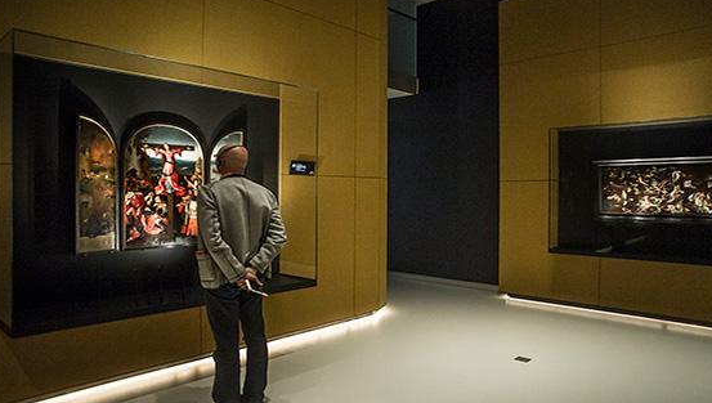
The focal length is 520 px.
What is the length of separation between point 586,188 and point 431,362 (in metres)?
3.26

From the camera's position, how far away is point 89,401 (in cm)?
331

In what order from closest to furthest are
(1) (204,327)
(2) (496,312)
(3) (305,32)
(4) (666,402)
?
(4) (666,402) → (1) (204,327) → (3) (305,32) → (2) (496,312)

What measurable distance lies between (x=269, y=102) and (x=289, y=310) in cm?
191

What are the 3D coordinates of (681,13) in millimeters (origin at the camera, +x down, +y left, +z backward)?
(-1942, -3365, -5418)

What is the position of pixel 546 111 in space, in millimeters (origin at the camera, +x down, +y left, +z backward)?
(-1101, -2328, -6384)

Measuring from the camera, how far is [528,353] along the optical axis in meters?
4.43

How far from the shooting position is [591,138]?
6.15 meters

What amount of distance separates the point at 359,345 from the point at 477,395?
1362 millimetres

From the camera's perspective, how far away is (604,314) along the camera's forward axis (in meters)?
5.80

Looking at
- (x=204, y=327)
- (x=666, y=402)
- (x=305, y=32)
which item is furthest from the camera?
(x=305, y=32)

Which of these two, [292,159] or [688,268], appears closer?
[292,159]

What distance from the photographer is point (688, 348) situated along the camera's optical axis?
4.62 metres

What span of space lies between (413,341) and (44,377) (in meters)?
2.93

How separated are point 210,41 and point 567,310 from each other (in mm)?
4806

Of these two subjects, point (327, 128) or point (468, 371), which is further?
point (327, 128)

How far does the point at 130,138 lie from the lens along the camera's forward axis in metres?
3.44

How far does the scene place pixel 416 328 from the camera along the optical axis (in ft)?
17.2

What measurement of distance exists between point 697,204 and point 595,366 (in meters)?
2.41

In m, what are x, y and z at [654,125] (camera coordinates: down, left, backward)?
(-0.82, -3.21, -5.64)

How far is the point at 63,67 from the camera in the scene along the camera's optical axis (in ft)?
10.2

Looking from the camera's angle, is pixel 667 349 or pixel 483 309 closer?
pixel 667 349

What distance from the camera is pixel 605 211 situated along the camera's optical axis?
6001 mm
